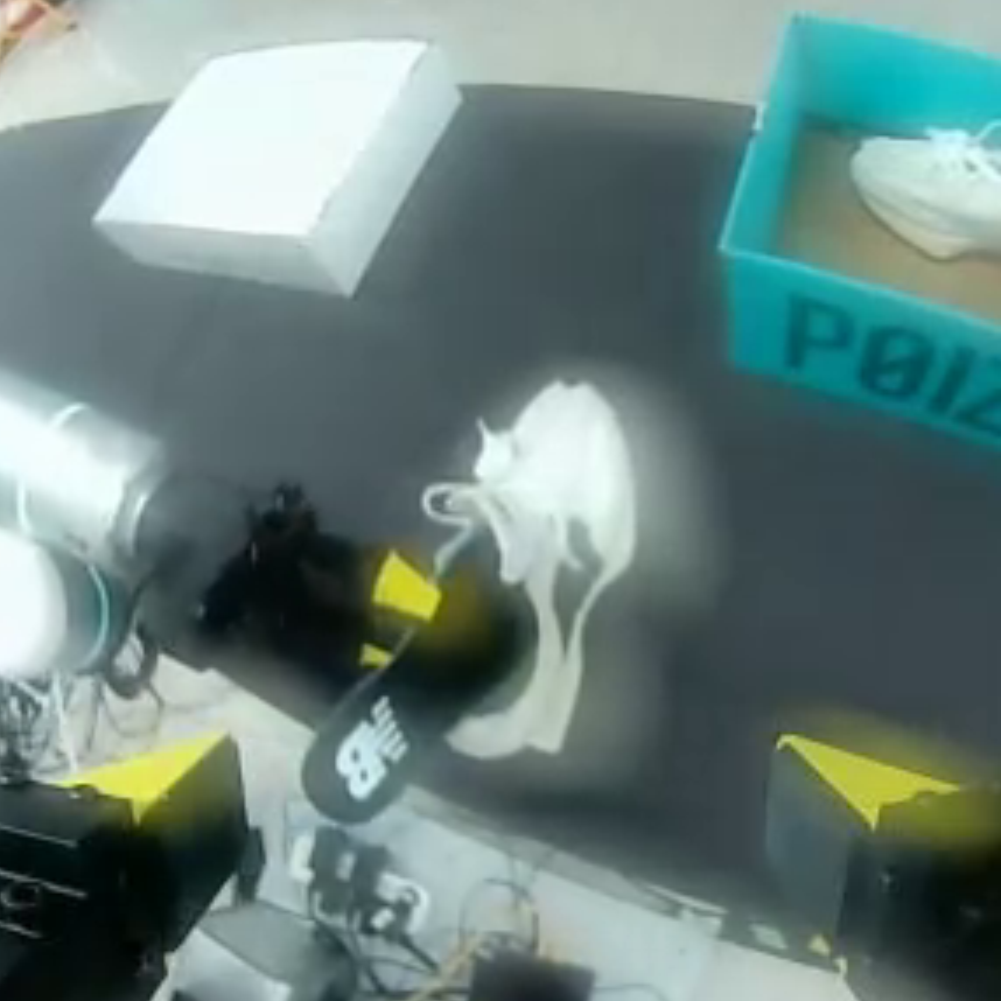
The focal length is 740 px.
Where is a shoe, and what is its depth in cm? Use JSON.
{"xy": [551, 491], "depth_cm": 52.8}
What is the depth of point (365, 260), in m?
0.730
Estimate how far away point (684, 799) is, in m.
0.492
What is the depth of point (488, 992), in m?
1.018
